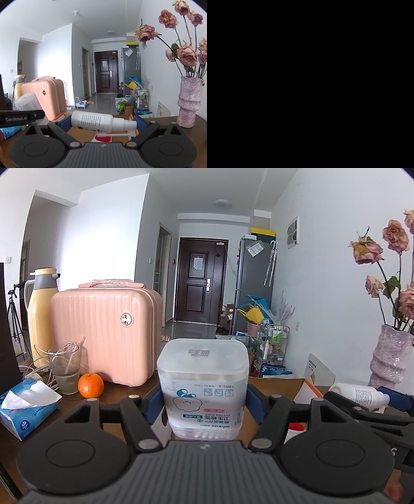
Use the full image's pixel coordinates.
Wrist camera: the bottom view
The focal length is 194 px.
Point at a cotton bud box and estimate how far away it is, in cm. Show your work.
Location: (203, 388)
Edge pixels: (161, 388), (246, 391)
Span in pixels = √((246 − 161)² + (391 − 388)²) = 85 px
Physical span ≈ 5.7 cm
Depth = focal length × physical span ÷ span in pixels = 194 × 5.7 ÷ 85 = 13.0 cm
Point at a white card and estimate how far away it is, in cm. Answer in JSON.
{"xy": [319, 372], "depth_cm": 118.9}
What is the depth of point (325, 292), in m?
1.221
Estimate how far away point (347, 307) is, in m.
0.922
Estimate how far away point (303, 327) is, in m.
1.591
